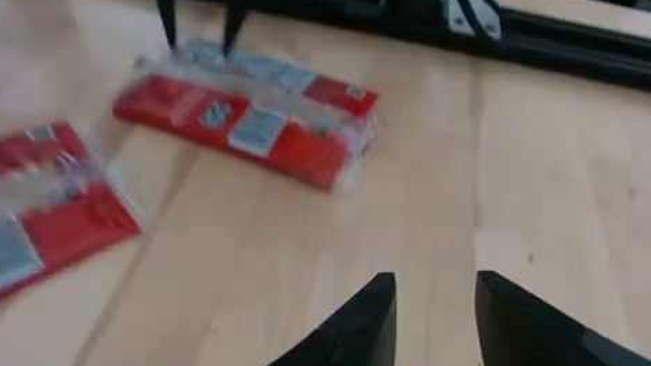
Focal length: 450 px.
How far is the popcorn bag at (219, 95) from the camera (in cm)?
32.8
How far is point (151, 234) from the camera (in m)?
0.246
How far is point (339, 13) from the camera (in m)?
0.400
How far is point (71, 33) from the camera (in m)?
0.344
